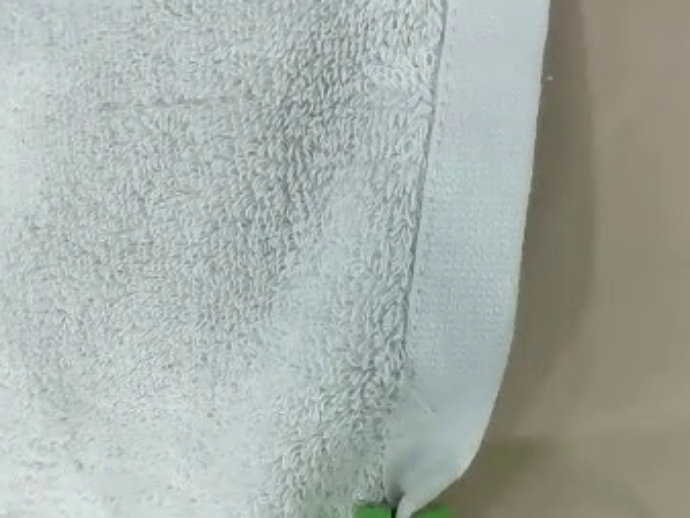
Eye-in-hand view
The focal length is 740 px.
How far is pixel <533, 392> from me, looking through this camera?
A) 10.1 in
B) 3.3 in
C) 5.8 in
C) 5.8 in
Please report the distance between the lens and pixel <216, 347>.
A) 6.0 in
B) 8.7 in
A) 6.0 in
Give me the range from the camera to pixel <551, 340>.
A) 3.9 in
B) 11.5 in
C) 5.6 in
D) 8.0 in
C) 5.6 in
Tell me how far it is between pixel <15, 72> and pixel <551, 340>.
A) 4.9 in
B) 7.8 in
A) 4.9 in
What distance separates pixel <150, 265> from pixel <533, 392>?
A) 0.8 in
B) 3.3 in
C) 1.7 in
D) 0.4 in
B) 3.3 in
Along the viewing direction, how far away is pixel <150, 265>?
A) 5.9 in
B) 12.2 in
A) 5.9 in
